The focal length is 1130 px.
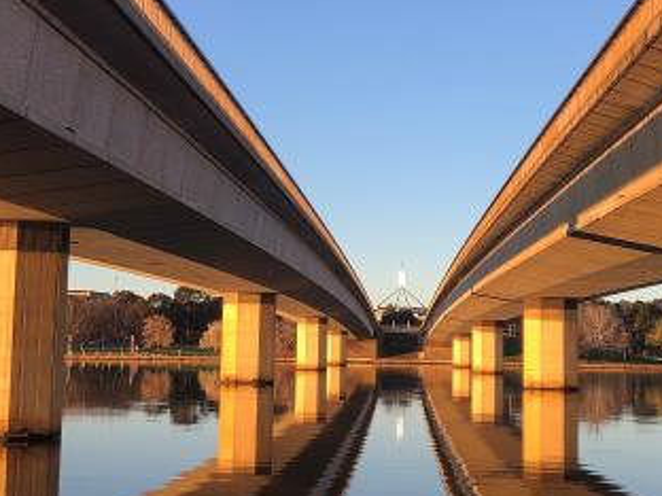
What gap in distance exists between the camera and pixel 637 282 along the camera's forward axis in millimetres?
44892

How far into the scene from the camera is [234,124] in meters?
24.3

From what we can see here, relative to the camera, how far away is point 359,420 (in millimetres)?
34555

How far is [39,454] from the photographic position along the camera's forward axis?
22448 mm

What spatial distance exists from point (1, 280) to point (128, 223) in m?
3.51

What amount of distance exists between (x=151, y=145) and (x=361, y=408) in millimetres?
22499

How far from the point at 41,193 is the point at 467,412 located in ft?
74.6

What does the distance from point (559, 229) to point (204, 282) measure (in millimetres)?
25791

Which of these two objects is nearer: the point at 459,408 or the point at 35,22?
the point at 35,22

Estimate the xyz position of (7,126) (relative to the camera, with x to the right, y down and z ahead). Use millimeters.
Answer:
(-4196, -1583, 14826)

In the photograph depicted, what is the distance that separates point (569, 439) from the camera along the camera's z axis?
93.2ft

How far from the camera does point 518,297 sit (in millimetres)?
54197

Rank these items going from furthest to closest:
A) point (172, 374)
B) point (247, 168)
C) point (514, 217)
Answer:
point (172, 374) → point (514, 217) → point (247, 168)

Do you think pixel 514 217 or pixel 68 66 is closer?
pixel 68 66

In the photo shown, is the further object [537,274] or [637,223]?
[537,274]

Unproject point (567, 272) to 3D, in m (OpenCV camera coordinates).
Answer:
(8.33, 0.86, 39.44)

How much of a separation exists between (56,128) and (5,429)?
1131 cm

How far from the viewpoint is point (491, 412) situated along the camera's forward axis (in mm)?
40349

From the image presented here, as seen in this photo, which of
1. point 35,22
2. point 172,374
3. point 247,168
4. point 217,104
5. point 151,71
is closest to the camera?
point 35,22

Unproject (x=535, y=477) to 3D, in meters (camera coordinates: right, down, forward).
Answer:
(3.73, 4.19, 20.39)

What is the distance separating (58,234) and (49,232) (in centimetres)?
21

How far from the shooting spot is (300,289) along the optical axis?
5430 cm

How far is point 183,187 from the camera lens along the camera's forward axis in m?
23.6
